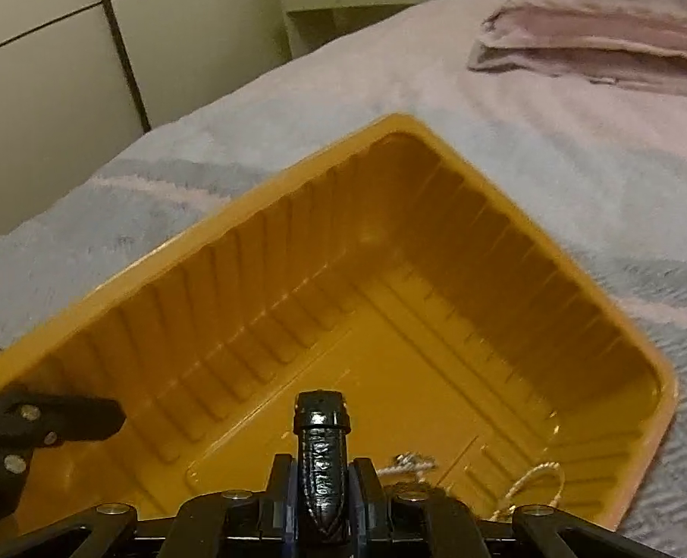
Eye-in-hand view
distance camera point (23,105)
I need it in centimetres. The camera is 138.3 centimetres from point (23,105).
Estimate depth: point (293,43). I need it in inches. 79.3 inches.
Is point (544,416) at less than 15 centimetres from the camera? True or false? False
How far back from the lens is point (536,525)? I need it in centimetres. Around 7.9 centimetres.
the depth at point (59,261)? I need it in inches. The depth is 20.2 inches.
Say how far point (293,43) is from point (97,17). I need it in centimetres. Close to 76.6 centimetres.
